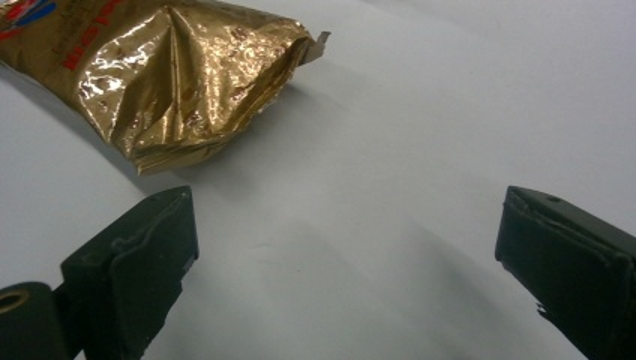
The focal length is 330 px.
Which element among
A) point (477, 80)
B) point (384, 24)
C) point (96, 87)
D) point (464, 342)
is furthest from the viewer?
point (384, 24)

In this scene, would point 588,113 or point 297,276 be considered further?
point 588,113

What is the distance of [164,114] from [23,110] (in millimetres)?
98

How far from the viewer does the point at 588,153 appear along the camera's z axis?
0.445ft

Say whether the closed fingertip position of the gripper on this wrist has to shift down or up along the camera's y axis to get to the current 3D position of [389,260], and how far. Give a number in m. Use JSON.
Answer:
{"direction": "down", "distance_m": 0.021}

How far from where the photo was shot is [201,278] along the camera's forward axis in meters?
0.12

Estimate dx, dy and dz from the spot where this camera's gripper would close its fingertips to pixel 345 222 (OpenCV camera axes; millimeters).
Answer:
(2, 8, 14)

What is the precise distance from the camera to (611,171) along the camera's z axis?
131 millimetres

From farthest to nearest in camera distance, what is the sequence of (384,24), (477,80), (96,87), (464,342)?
(384,24)
(477,80)
(96,87)
(464,342)

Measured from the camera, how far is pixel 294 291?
115mm

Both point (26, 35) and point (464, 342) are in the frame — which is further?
point (26, 35)

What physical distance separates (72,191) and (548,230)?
0.17m

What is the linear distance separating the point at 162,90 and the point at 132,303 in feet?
0.31

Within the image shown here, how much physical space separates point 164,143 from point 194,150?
0.46 inches

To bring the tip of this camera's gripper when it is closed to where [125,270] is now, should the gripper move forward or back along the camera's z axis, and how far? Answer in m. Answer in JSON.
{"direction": "back", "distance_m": 0.052}

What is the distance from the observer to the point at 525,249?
0.261 ft

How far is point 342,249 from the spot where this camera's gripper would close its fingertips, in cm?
1.9

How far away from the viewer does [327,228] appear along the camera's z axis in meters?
0.12

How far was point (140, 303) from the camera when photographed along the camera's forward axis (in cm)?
6.5

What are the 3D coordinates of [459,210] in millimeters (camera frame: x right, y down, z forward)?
(56, 12, 127)

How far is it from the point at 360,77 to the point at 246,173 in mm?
74

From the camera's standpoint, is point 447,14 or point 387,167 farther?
point 447,14

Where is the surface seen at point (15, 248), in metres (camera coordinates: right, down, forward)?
(-0.122, 0.027, 0.131)

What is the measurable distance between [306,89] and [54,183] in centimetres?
12.2

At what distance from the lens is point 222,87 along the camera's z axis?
0.13 m

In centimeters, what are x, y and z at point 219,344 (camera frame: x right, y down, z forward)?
(-3.2, 5.5, 10.8)

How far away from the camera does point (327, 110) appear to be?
0.501 ft
